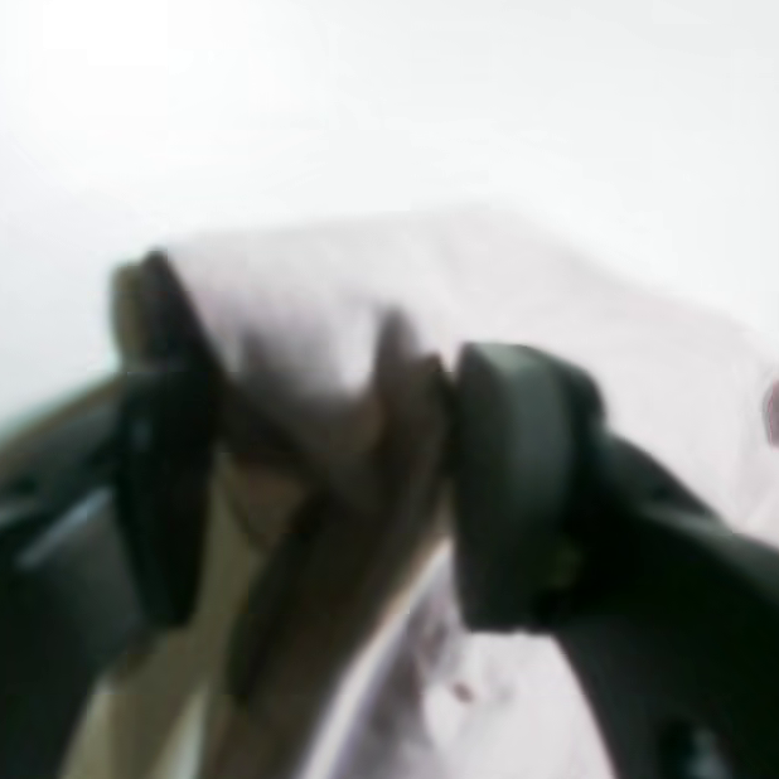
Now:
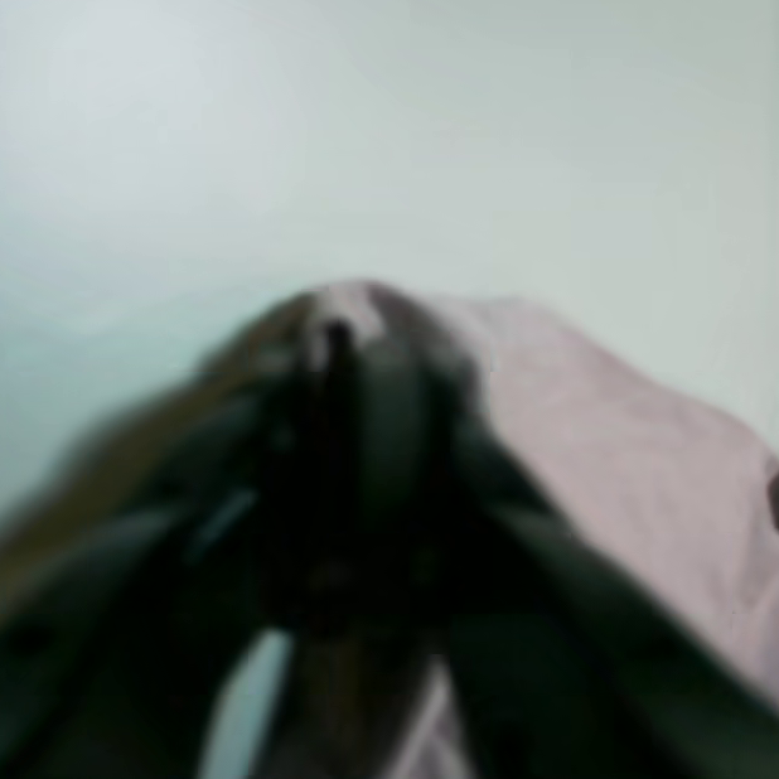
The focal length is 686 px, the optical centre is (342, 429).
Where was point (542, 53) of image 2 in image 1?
out of view
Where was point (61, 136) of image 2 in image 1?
out of view
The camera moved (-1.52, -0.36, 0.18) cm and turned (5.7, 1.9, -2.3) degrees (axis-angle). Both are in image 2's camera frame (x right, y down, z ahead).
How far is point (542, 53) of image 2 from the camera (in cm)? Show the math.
In image 1: out of view, so can't triangulate
Estimated depth ≈ 16.9 cm
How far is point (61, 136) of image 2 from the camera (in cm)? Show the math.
In image 1: out of view, so can't triangulate
Estimated depth ≈ 9.3 cm
